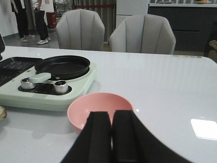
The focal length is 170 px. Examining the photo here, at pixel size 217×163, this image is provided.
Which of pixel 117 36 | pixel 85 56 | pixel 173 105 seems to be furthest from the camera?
pixel 117 36

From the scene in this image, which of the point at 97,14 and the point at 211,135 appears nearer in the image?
the point at 211,135

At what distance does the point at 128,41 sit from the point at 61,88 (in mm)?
1002

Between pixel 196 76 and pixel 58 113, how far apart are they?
0.502 metres

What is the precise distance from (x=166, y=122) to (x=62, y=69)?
340mm

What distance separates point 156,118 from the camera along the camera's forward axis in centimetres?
40.4

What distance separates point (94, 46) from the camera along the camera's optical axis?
1757 millimetres

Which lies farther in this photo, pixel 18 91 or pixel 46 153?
pixel 18 91

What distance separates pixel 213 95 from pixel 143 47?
2.796ft

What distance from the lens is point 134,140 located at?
0.083 m

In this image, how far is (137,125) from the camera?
90mm

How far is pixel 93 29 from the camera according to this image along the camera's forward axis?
1.705 meters

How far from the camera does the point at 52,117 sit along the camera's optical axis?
1.327 feet

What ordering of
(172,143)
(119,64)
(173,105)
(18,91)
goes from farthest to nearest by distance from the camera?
(119,64), (173,105), (18,91), (172,143)

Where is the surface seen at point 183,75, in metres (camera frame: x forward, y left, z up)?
(0.633, -0.286, 0.008)

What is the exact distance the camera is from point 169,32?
3.807 feet

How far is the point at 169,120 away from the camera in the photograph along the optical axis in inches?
15.61

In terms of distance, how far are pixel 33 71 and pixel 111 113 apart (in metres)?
0.280

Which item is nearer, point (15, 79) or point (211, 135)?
point (211, 135)

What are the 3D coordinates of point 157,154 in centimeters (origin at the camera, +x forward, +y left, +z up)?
(6.8, -2.0, -3.1)

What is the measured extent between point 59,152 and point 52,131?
0.062m

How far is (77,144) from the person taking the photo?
77 millimetres

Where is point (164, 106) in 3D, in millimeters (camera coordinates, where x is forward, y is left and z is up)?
(448, -153, -77)
